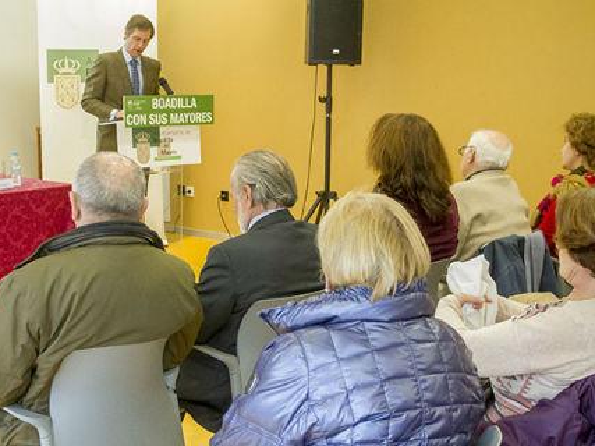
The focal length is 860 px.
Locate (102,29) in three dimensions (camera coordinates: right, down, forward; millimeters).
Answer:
(-1457, -1444, 6318)

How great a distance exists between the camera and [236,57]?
694 centimetres

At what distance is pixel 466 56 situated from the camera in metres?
5.74

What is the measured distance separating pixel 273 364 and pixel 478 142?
7.21 feet

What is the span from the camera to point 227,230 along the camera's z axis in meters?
7.16

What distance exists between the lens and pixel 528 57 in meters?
5.51

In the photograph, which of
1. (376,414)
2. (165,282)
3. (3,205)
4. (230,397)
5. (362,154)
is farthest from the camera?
(362,154)

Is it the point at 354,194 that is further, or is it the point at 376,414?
the point at 354,194

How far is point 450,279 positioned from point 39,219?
3.19 metres

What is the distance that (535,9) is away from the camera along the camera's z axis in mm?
5441

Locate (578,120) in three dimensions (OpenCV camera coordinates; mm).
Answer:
(1302, -475, 4068)

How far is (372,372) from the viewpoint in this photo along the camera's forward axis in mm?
1455

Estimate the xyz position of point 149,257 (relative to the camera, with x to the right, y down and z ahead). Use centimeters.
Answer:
(-38, 9, 217)

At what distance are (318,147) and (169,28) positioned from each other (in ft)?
5.99

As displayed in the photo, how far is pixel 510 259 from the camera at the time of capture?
9.04 ft

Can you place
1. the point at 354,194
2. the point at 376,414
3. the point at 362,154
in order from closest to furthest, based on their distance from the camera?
the point at 376,414 < the point at 354,194 < the point at 362,154

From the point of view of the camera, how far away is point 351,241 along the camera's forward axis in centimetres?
160

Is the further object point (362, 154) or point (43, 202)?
point (362, 154)

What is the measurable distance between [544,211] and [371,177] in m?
2.50

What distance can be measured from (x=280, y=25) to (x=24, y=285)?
497 centimetres

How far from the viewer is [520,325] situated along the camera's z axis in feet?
6.18

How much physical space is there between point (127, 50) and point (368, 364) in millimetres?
4829

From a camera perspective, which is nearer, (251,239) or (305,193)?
(251,239)
